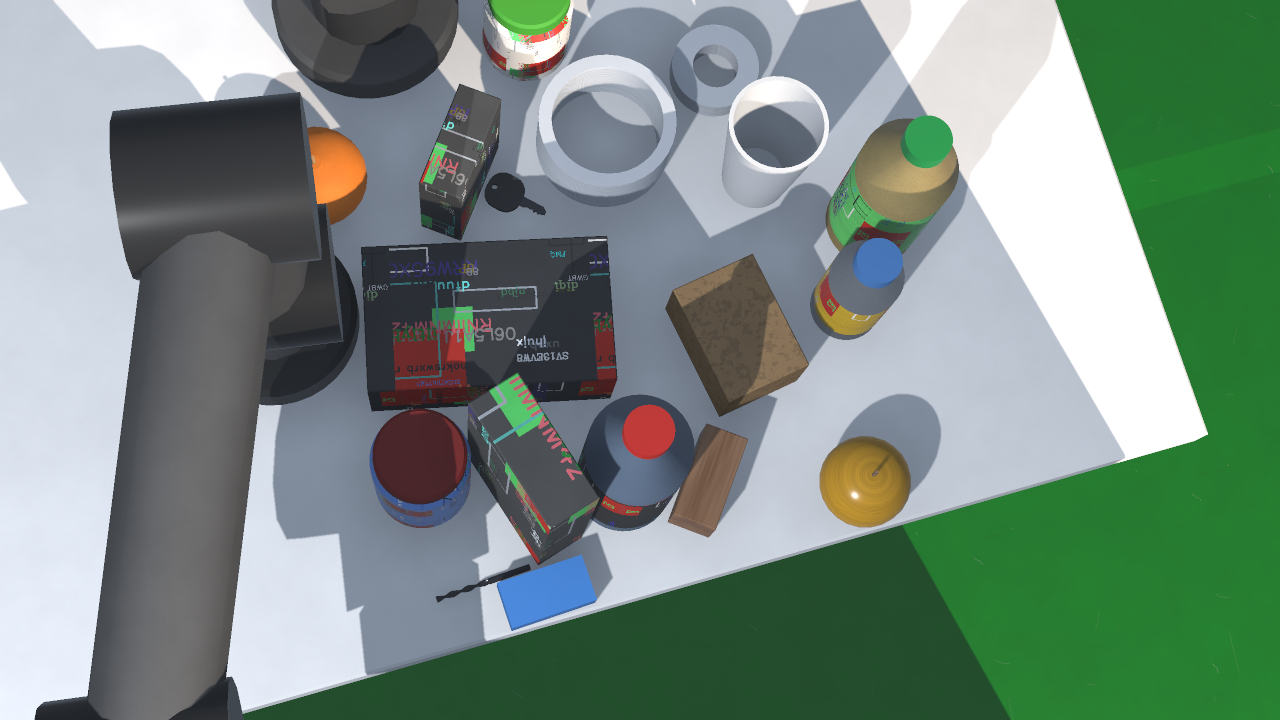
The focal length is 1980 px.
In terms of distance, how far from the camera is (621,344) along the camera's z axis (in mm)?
1351

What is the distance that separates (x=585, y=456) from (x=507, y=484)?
5.1cm

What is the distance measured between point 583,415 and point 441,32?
0.917ft

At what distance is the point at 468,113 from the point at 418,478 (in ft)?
0.793

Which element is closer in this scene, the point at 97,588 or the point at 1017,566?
the point at 97,588

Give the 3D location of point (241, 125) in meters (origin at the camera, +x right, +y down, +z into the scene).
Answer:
(-0.200, -0.118, 0.990)

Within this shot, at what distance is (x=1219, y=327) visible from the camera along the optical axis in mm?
2046

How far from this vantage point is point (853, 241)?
1.345m

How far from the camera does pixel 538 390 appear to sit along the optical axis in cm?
129.8

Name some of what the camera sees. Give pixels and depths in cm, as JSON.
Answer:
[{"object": "box", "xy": [736, 335], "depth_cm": 130.5}]

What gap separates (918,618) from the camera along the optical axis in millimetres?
1951

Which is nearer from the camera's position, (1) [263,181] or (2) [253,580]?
(1) [263,181]

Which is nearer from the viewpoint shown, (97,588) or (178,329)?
(178,329)

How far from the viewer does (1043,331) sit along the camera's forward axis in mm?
1380

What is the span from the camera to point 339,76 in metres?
1.340

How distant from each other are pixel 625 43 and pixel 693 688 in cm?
75.2

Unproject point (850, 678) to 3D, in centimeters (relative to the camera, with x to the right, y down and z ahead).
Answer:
(20.6, 31.1, 193.2)

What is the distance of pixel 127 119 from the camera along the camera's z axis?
99.3 cm
